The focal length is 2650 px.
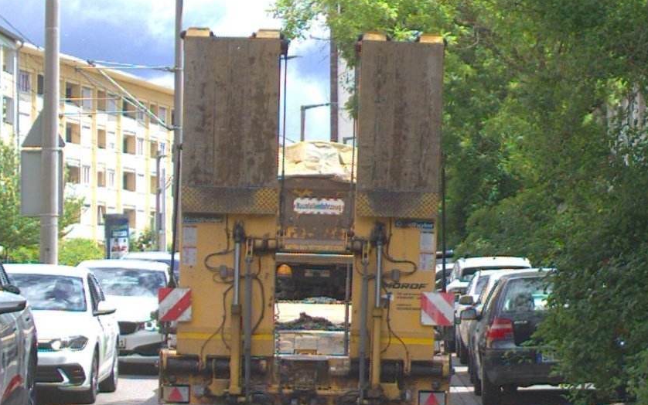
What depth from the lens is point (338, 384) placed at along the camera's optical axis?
22686 millimetres

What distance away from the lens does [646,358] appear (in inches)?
927

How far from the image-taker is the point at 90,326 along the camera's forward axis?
27.6 metres

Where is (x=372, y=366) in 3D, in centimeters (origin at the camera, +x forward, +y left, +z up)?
(2264, -41, -140)

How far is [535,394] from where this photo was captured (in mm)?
28843

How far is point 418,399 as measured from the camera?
22.6 meters

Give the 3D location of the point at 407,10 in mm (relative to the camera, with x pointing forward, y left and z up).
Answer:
(47388, -1495, 3404)

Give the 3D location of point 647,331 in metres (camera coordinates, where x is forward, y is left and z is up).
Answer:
(22.98, -2.81, -1.12)

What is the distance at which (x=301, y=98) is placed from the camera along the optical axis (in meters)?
22.4

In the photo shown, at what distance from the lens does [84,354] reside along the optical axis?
27298mm

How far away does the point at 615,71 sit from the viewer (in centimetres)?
2253

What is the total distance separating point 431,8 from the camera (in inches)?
1929
